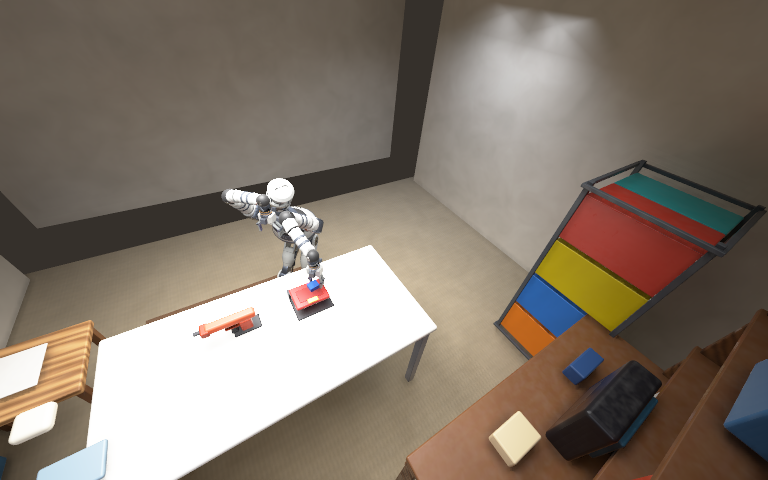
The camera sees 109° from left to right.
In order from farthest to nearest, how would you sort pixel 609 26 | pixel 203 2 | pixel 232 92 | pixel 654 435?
pixel 232 92 → pixel 203 2 → pixel 609 26 → pixel 654 435

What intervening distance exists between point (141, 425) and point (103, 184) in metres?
3.10

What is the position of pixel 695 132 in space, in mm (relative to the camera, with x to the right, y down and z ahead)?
(1921, -663, 1704)

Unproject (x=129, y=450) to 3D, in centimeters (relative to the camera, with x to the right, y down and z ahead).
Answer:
(-101.1, 83.6, 109.7)

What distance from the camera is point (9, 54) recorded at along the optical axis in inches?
87.23

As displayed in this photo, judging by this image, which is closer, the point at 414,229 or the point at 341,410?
the point at 341,410

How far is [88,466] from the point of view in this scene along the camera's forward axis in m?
1.04

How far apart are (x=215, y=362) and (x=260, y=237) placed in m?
1.95

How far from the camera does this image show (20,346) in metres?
1.45

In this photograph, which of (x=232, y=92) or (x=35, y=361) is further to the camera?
(x=232, y=92)

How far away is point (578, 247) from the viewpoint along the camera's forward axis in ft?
5.44

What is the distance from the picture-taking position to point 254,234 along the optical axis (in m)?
3.15

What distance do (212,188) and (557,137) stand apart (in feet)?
13.05

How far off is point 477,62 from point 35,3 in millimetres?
3711

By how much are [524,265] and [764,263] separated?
5.243 feet

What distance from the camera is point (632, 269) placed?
1.46 meters

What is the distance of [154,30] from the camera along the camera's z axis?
2545 mm

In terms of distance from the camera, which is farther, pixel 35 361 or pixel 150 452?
pixel 35 361

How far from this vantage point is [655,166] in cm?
190.6

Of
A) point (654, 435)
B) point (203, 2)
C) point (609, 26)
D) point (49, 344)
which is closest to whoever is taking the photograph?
point (654, 435)

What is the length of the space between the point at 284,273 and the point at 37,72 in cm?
272.8

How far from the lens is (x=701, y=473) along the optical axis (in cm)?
70.4

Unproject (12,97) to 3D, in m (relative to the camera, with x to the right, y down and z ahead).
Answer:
(-3.163, -1.213, 2.351)
